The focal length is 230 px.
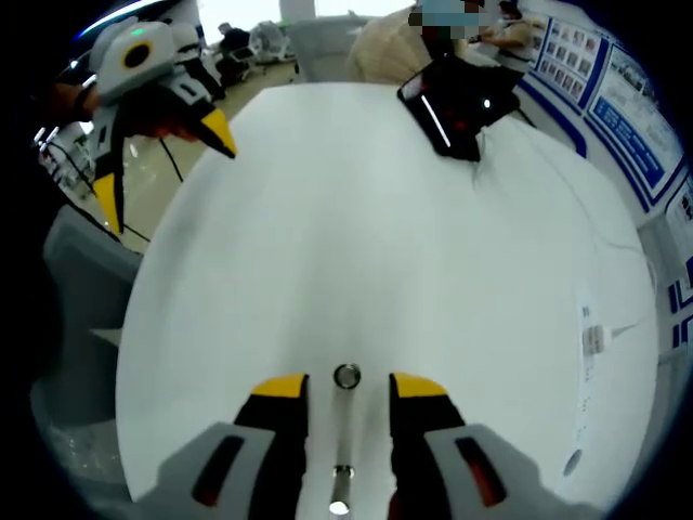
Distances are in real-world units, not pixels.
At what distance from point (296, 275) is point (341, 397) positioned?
11.0 cm

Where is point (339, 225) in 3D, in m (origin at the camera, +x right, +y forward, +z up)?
(-0.010, 0.220, 0.042)

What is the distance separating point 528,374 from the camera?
15.3 centimetres

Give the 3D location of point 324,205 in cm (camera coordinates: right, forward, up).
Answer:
(-2.7, 23.1, 6.6)

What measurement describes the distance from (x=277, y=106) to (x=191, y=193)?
241 mm

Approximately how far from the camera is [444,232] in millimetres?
217

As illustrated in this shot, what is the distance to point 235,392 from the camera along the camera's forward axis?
154mm

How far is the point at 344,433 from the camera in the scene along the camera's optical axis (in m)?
0.143

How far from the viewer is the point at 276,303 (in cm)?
18.8

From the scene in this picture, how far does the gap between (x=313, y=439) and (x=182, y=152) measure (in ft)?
7.919

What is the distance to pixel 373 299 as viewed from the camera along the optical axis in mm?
189

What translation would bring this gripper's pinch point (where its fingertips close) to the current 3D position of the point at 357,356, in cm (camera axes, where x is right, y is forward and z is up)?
(0.2, 4.4, -0.8)

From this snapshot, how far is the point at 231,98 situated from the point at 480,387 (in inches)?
130.74

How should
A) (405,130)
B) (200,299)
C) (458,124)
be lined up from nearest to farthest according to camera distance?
(200,299) < (458,124) < (405,130)

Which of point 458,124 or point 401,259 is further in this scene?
point 458,124

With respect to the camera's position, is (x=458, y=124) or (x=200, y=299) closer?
(x=200, y=299)

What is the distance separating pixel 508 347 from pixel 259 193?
1.018 feet

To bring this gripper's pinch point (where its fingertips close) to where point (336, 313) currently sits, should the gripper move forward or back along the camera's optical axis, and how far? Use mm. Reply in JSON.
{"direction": "forward", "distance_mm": 59}

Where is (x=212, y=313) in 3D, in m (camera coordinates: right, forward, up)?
(-0.129, 0.183, -0.042)

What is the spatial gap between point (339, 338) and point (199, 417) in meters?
0.156

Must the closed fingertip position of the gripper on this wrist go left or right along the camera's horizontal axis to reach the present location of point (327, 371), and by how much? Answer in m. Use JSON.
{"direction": "left", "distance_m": 0.022}

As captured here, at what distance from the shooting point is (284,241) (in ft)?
0.700

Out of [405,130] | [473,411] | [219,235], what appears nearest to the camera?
[473,411]

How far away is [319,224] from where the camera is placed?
8.69 inches

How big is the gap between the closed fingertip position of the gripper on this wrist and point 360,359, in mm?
45

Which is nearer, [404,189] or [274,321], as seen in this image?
[274,321]

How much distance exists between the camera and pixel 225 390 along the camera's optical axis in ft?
0.507
